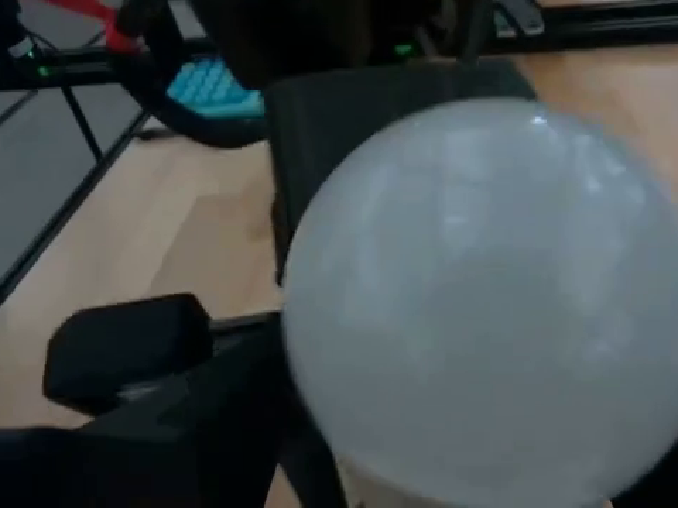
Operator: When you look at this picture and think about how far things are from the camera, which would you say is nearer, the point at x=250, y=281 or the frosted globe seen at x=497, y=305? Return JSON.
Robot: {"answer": "frosted globe seen at x=497, y=305"}
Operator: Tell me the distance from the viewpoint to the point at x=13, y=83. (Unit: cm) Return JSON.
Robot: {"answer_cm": 67.5}
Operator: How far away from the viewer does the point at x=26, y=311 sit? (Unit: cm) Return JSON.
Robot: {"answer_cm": 37.1}
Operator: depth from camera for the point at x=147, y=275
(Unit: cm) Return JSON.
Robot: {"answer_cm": 37.0}
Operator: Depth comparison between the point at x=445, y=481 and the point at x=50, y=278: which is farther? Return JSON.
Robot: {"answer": "point at x=50, y=278"}
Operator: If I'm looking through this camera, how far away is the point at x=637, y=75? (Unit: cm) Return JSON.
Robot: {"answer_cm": 42.5}
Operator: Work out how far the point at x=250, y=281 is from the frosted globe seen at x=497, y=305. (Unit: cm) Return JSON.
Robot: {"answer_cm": 30.2}
